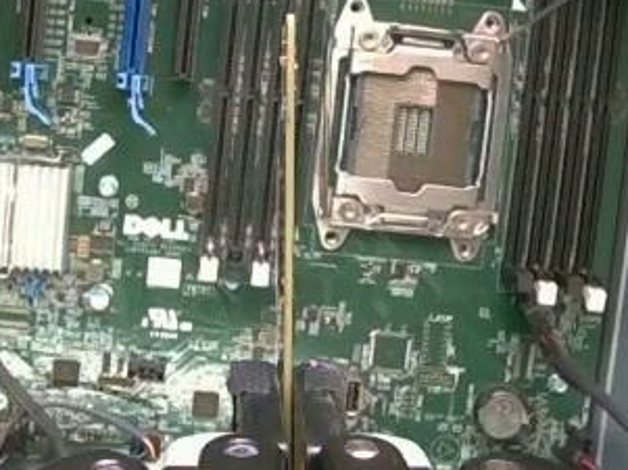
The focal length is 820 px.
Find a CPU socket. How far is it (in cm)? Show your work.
Location: (407, 149)
Edge pixels: (402, 232), (419, 26)
Span in pixels = sqrt((419 - 402)**2 + (232 - 26)**2) = 207 px
Actual span ~ 8.4 cm
Depth = focal length * actual span / span in pixels = 820 * 8.4 / 207 = 33.3 cm
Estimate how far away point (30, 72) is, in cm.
31.8
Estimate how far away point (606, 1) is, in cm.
34.0
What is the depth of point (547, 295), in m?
0.33
